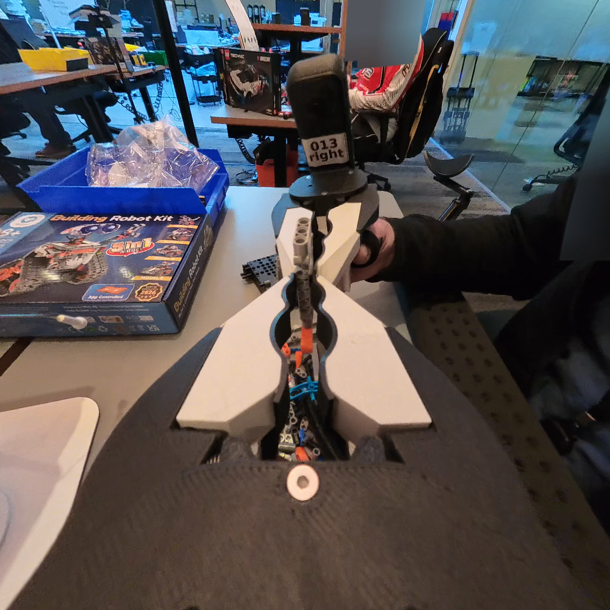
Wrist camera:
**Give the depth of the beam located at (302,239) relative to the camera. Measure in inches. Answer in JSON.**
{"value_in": 5.1}

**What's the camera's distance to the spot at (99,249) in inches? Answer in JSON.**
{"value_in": 14.5}

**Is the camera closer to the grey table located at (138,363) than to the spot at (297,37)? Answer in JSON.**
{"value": true}

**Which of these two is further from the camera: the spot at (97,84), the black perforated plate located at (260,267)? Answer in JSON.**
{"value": "spot at (97,84)"}

